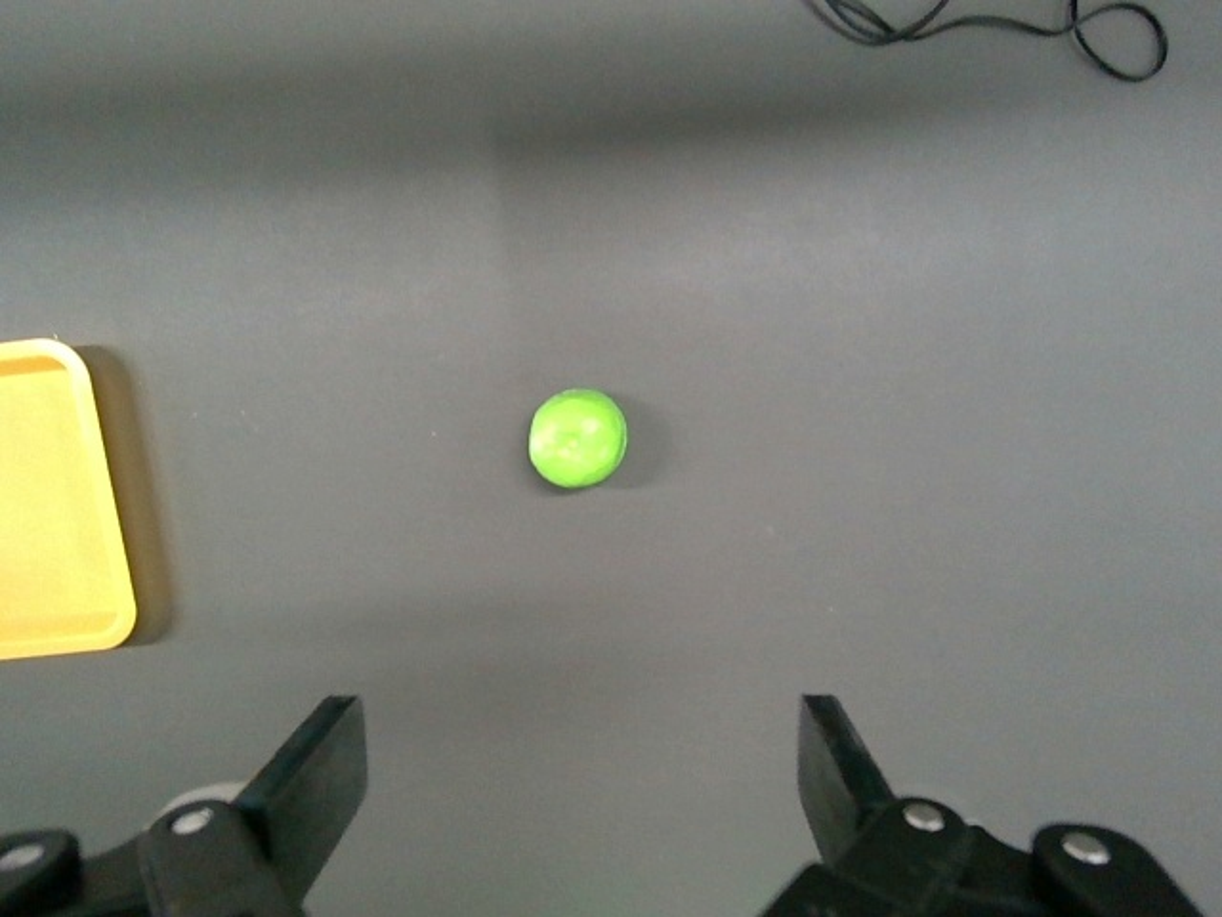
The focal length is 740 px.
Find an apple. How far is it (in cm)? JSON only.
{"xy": [577, 436], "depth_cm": 54.5}
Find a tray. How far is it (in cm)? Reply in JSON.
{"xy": [48, 497], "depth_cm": 64.7}
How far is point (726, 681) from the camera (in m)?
0.64
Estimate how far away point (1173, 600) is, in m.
0.61
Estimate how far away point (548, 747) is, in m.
0.66
